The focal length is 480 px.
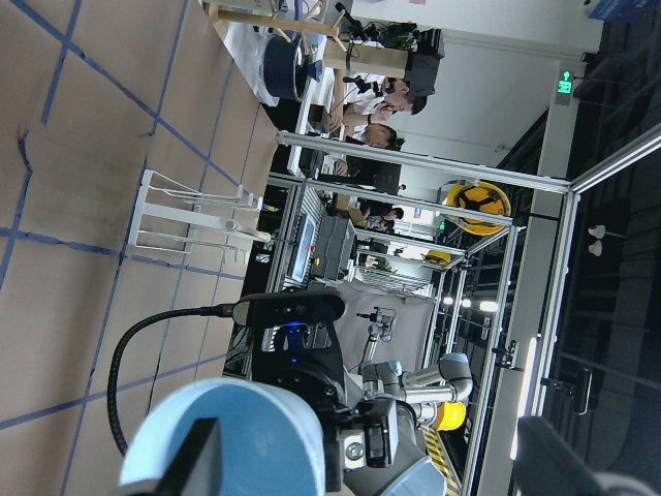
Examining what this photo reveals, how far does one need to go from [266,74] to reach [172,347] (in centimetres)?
73.1

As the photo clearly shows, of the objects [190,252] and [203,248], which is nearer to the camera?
[190,252]

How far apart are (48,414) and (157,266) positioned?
1.048 feet

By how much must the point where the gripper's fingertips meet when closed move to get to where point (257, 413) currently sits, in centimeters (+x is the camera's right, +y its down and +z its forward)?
(-4.2, 0.7, 2.7)

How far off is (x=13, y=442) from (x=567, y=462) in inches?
28.66

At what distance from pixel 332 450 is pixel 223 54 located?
0.960m

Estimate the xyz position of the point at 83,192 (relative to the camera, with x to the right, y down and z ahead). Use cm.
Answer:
(-34.9, -7.6, 66.2)

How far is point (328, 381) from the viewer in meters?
0.324

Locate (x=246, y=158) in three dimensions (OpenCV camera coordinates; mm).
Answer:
(-237, -238, 1279)

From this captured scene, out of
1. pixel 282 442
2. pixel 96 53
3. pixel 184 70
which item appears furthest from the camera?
pixel 184 70

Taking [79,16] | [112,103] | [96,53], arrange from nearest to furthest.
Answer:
[79,16] < [96,53] < [112,103]

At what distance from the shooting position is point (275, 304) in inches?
14.11

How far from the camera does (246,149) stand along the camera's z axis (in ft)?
4.153

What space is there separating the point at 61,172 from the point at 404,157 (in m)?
1.073

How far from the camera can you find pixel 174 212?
806 mm

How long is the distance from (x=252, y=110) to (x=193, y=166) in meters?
0.340

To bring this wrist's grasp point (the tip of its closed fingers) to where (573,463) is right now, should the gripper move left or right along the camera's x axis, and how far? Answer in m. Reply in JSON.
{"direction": "right", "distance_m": 0.046}

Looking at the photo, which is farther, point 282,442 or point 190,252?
point 190,252

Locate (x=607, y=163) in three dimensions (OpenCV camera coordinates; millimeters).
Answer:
(726, -223, 1268)

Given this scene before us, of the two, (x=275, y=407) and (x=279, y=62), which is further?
(x=279, y=62)

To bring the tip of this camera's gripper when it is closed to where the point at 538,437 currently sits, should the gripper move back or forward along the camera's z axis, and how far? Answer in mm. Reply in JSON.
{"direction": "back", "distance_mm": 31}

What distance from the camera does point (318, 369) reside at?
336 millimetres

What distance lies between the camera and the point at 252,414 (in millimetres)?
188

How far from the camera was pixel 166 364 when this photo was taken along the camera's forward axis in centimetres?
104.3

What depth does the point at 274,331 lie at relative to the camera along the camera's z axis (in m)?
0.358

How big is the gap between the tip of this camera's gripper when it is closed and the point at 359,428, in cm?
9.6

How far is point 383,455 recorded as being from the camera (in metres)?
0.249
